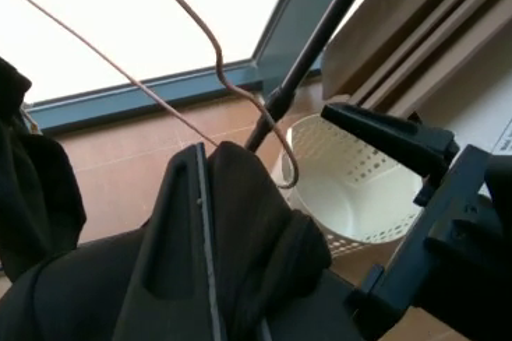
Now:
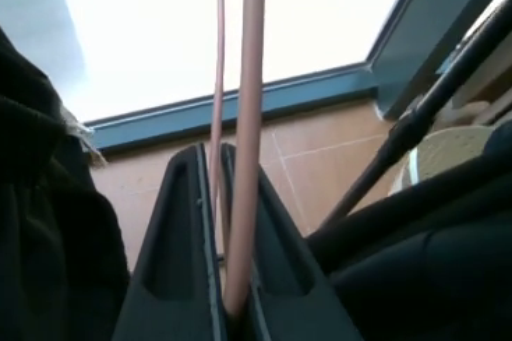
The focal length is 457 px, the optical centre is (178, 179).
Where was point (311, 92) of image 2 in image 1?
[206, 84]
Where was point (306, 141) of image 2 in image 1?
[203, 128]
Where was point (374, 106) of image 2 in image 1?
[259, 97]
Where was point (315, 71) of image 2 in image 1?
[210, 66]
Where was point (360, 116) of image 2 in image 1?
[249, 106]
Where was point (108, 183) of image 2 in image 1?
hidden
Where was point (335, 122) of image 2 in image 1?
[227, 111]
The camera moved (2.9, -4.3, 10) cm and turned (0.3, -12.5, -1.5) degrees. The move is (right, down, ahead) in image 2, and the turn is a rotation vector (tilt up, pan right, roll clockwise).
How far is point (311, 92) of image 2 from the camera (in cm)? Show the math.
Same point in image 1: (206, 84)
Lens distortion: small
With the camera's turn undone = (206, 84) rotated by (-0.3, 12.5, 1.5) degrees = (312, 85)
Shift in y = 85 - 92 = -7 px, too small to triangulate
Depth by eye ≈ 142.1 cm
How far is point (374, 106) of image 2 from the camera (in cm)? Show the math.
Same point in image 1: (259, 97)
Lens distortion: small
With the camera's turn undone = (259, 97) rotated by (-0.3, 12.5, 1.5) degrees = (370, 98)
Shift in y = 98 - 106 = -8 px, too small to triangulate
Depth by eye ≈ 142.8 cm
